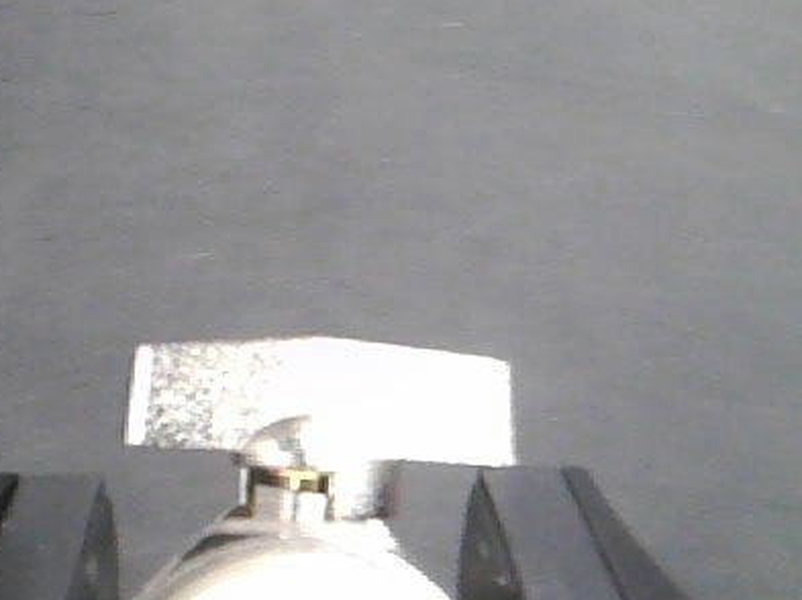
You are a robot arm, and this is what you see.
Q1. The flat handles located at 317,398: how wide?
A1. 1.6 cm

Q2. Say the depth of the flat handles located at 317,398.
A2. 12.2 cm

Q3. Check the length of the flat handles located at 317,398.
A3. 5.0 cm

